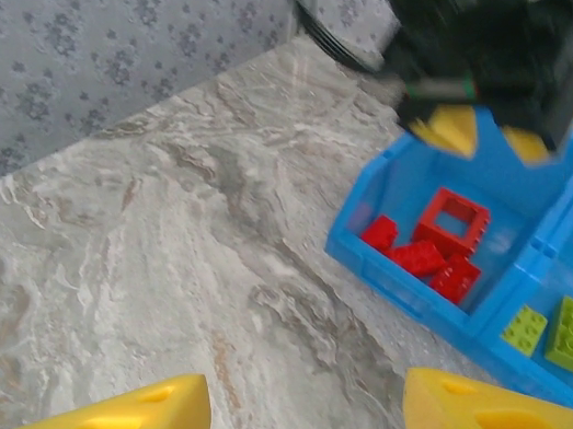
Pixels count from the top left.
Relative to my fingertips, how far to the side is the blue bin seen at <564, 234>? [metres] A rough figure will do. Right by 0.21 metres
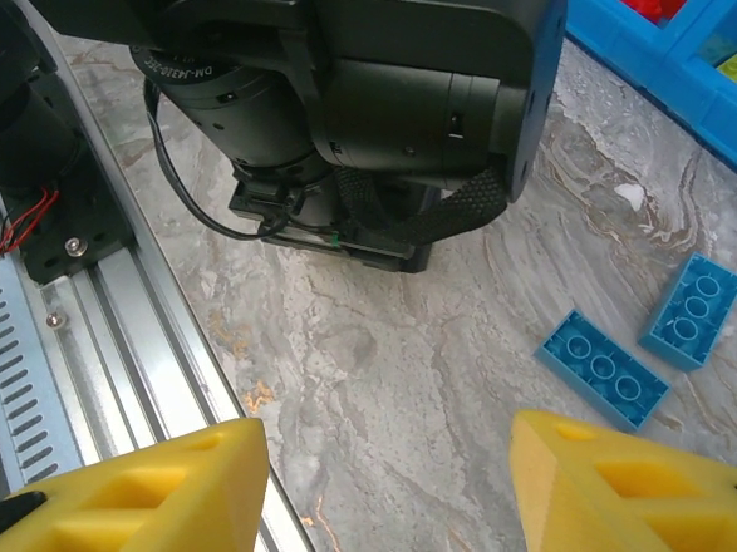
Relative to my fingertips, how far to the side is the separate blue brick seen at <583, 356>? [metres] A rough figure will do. Right by 0.11 metres
